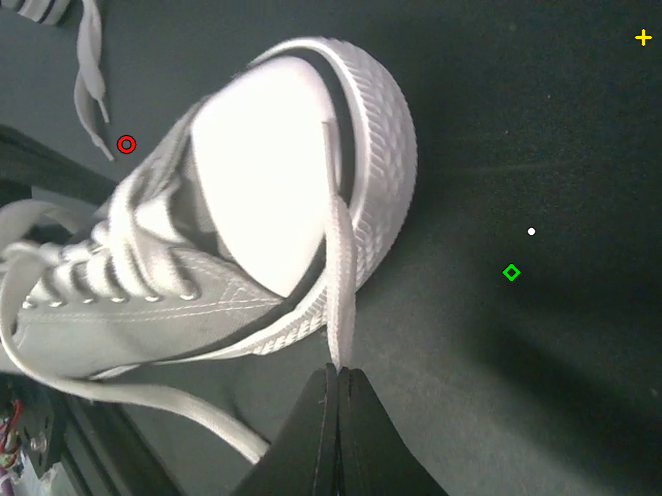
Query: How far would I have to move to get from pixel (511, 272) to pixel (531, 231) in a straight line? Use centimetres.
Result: The estimated distance from pixel (531, 231) to pixel (511, 272) is 1.2 centimeters.
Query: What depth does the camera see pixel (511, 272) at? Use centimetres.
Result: From where the picture was taken, pixel (511, 272) is about 11.0 centimeters away.
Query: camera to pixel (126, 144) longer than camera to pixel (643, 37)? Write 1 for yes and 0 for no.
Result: 1
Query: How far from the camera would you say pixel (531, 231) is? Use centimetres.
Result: The range from the camera to pixel (531, 231) is 10.7 centimeters.
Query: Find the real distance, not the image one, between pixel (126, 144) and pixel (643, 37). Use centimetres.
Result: Between pixel (126, 144) and pixel (643, 37), the distance is 25.3 centimeters.
